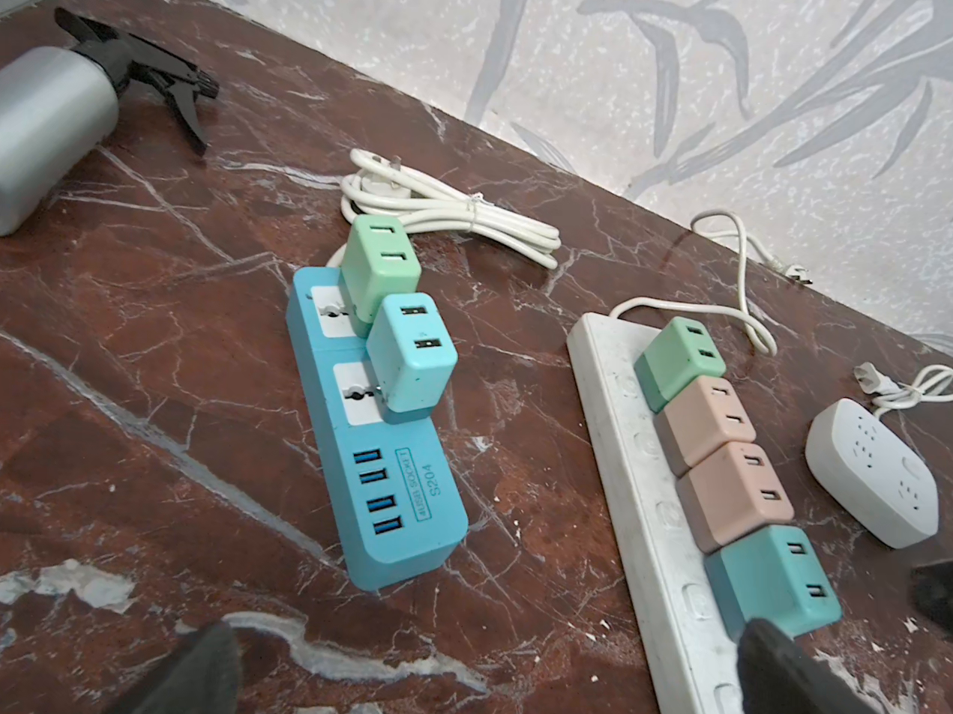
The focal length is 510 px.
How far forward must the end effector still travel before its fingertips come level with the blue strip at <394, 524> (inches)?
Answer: 4.1 inches.
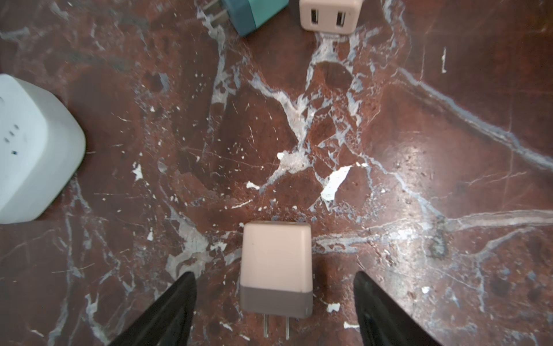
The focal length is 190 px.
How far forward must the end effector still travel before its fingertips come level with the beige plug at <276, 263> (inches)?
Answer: 0.6 inches.
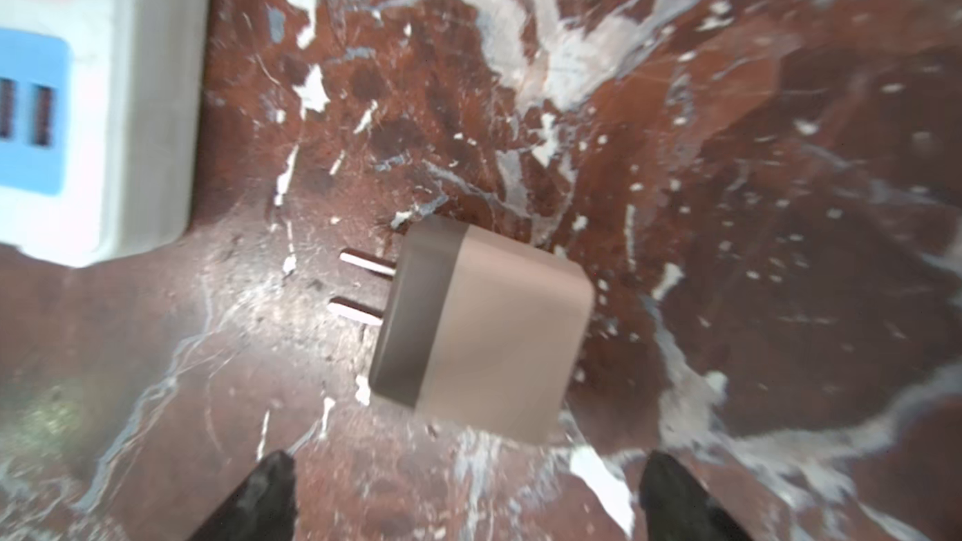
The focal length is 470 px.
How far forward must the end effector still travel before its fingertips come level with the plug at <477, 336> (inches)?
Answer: 0.8 inches.
